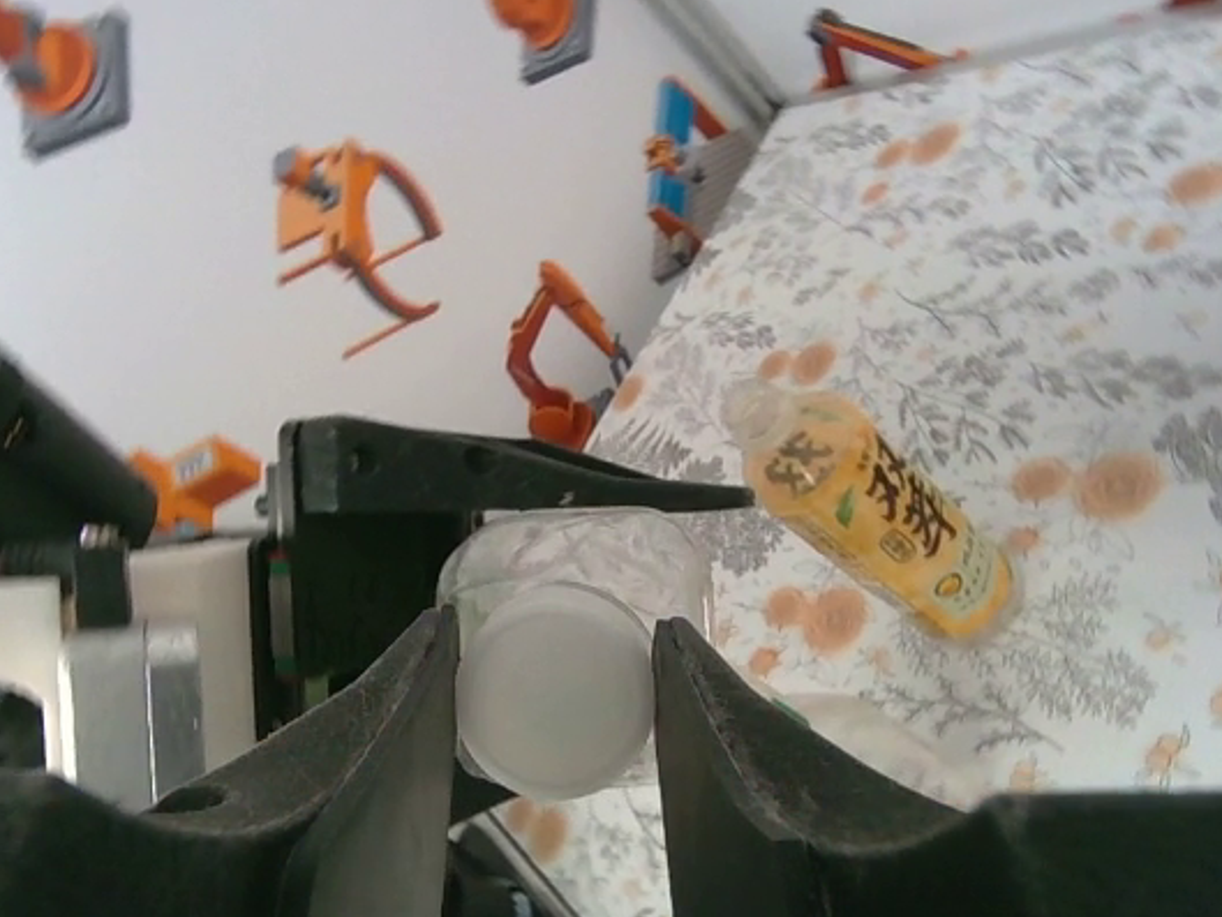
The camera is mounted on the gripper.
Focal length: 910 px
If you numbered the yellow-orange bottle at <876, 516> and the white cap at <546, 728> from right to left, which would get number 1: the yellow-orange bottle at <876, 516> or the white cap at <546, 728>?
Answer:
The yellow-orange bottle.
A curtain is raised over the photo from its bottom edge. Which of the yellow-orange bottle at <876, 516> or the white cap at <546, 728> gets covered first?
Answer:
The white cap.
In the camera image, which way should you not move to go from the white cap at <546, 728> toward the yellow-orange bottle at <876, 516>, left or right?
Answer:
Left.
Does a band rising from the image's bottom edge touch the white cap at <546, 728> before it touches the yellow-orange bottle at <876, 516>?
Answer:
Yes.
